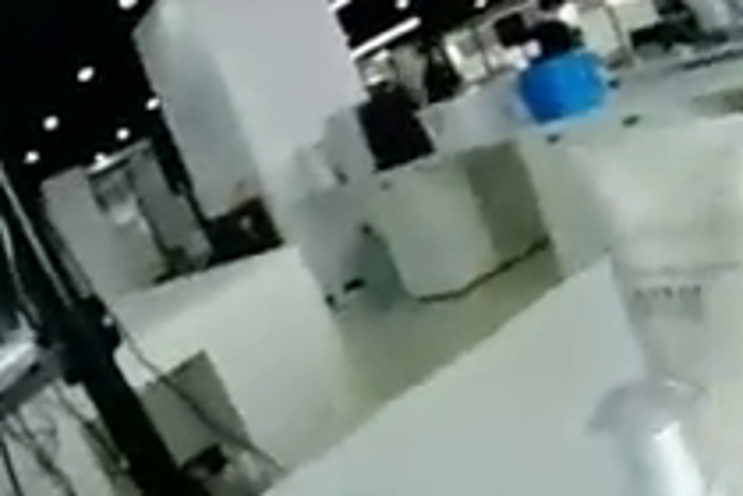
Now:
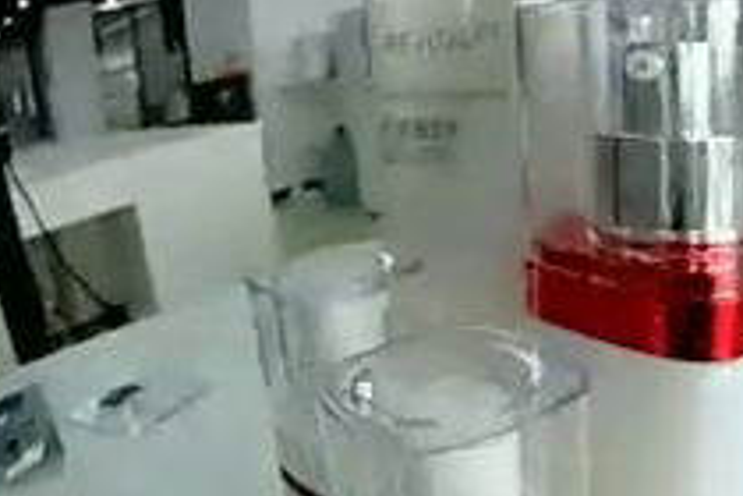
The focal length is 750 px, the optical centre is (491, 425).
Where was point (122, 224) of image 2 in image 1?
[194, 374]
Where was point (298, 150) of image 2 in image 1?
[334, 258]
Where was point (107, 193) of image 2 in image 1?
[176, 348]
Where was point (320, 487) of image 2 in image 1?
out of view
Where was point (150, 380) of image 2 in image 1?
out of view
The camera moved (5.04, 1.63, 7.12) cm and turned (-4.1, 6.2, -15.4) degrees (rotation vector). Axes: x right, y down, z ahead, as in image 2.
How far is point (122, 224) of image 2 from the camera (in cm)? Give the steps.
In image 1: (194, 374)
Lens distortion: too large to triangulate
Depth by eye ~ 176.2 cm
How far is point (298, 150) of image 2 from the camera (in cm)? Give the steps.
In image 1: (334, 258)
Lens distortion: too large to triangulate
Depth by eye ~ 416.2 cm
